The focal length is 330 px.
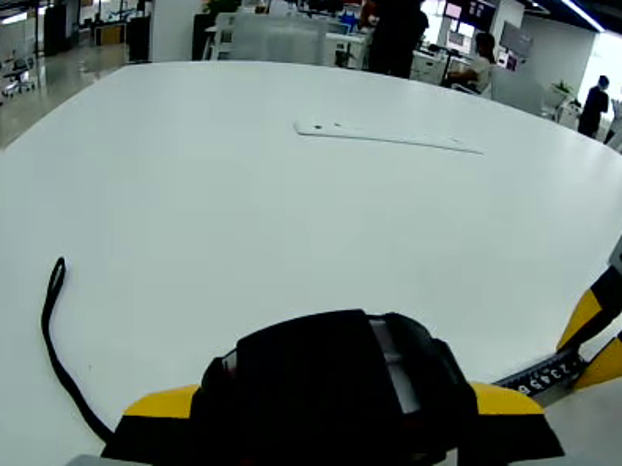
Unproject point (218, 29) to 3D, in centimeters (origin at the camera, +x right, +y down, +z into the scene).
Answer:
(-88.2, -183.1, 250.9)

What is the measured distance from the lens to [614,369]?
0.387ft

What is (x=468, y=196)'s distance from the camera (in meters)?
0.34

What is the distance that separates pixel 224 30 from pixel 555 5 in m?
6.13

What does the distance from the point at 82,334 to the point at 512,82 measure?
175.8 cm

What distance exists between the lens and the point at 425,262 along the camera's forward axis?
0.23 m

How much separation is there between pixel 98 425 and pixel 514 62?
5.21 meters

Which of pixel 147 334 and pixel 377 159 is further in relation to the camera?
pixel 377 159

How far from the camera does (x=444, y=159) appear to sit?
41.6 centimetres

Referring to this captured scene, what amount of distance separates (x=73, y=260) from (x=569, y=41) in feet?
24.85

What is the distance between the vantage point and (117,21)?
409.3 cm

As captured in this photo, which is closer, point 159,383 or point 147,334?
point 159,383

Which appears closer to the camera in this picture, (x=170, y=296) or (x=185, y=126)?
(x=170, y=296)

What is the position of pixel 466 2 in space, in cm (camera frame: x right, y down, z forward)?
(167.2, -264.4, 276.9)

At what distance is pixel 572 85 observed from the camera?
14.319 feet

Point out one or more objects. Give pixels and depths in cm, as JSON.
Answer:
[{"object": "black tape measure case", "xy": [331, 413], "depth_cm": 6.3}]

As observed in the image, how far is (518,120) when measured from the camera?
0.87 m

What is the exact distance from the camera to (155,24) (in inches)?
158.45
